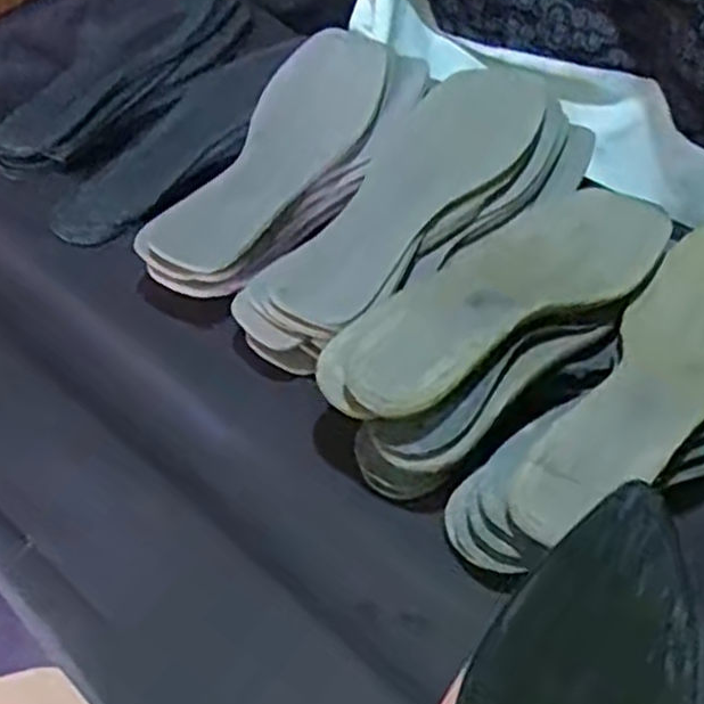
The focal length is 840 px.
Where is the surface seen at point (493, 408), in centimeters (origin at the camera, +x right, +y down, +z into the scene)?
(7.5, 3.0, 44.3)

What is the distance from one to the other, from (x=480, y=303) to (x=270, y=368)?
0.486ft

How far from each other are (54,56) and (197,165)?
204 millimetres

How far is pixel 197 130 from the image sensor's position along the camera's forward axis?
68.4cm

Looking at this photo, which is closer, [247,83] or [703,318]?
[703,318]

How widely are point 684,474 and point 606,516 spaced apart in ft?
0.489

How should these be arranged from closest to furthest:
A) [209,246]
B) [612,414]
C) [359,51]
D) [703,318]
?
[612,414] < [703,318] < [209,246] < [359,51]

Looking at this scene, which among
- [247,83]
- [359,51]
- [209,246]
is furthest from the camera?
[247,83]

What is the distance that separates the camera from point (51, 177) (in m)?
0.642

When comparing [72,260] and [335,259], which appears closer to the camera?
[335,259]

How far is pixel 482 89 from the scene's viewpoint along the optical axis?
1.971ft

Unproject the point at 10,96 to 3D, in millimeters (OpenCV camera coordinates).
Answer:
(-286, -215, 709)

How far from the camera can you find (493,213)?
21.73 inches

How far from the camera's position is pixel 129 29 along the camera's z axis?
2.456 feet

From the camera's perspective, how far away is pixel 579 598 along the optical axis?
30.9 cm

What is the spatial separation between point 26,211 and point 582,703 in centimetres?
51.6

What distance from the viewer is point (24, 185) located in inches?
25.33

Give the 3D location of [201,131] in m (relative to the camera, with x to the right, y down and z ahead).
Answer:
(-0.122, -0.179, 0.684)

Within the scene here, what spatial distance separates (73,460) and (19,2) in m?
0.558

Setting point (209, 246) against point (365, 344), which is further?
point (209, 246)

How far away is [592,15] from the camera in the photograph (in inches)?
30.49

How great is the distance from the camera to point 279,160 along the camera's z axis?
1.950ft

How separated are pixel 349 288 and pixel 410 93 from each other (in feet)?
0.646
